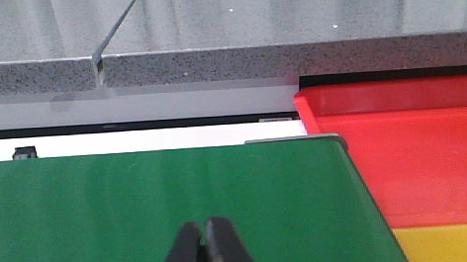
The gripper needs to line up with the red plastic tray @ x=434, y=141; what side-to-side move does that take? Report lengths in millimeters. My estimate is 230 millimetres right.
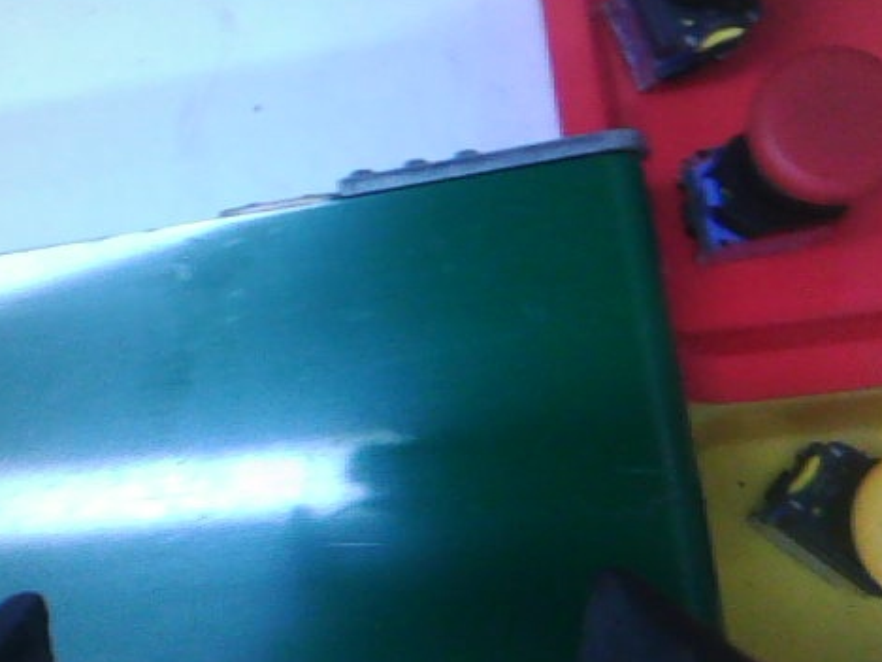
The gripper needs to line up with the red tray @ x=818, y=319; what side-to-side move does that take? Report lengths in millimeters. My estimate is 153 millimetres right.
